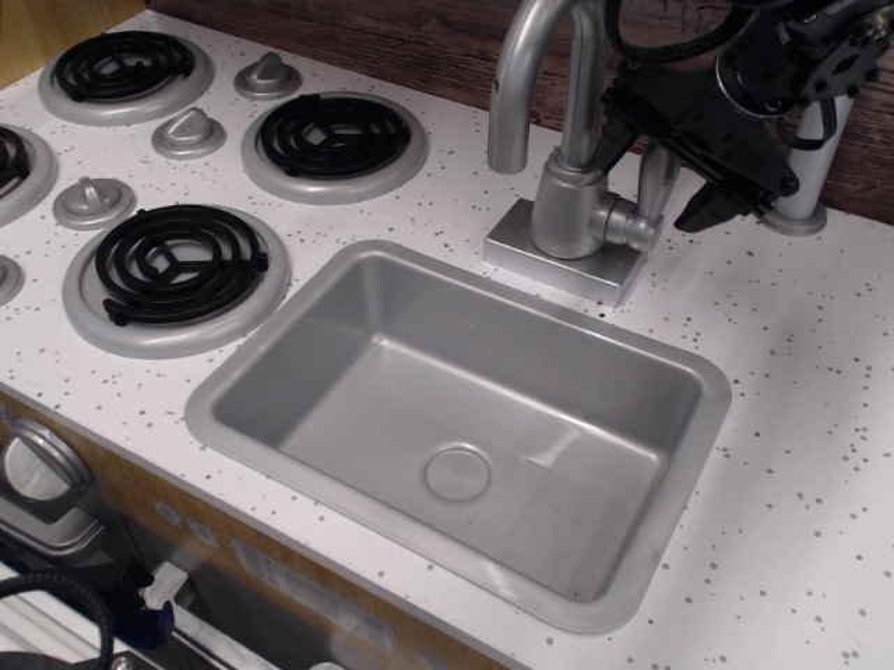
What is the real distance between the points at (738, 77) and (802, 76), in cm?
2.7
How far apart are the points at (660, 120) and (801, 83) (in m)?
0.09
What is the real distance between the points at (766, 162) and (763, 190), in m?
0.02
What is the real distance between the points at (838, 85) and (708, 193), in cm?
10.8
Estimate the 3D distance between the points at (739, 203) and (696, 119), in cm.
5.1
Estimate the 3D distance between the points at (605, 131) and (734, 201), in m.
0.07
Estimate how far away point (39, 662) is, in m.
0.26
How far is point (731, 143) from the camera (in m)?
0.39
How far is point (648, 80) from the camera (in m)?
0.40
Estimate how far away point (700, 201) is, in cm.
44.9
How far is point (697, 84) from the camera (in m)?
0.41
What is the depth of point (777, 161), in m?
0.41
